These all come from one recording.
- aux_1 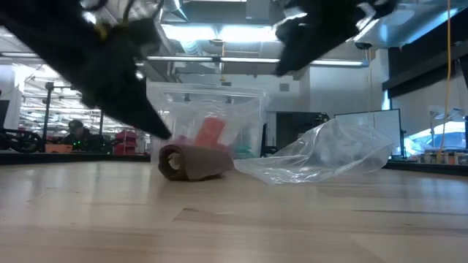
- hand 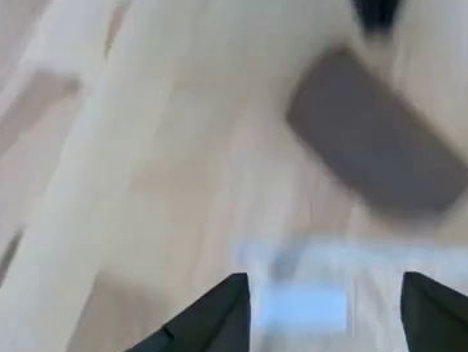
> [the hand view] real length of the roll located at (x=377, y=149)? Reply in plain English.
Roughly 4.9 in.
